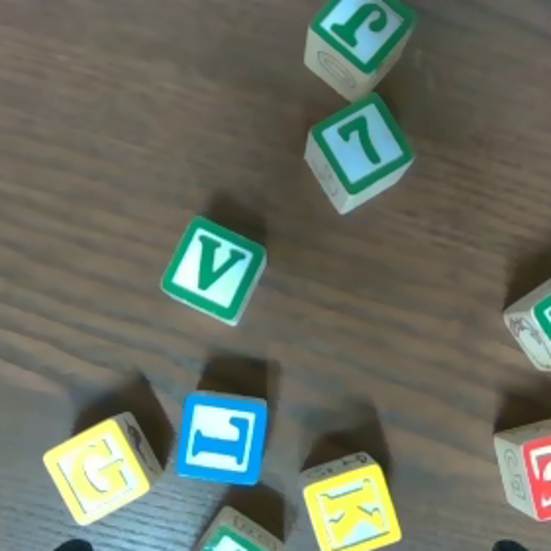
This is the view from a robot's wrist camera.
the block @ (361, 157) z distance from camera:
236mm
point-to-point distance the yellow-faced cube @ (104, 467)–the block @ (361, 157):
148mm
object width the yellow-faced cube @ (104, 467):
35mm
the yellow-faced cube @ (104, 467) distance from viewpoint:
231mm
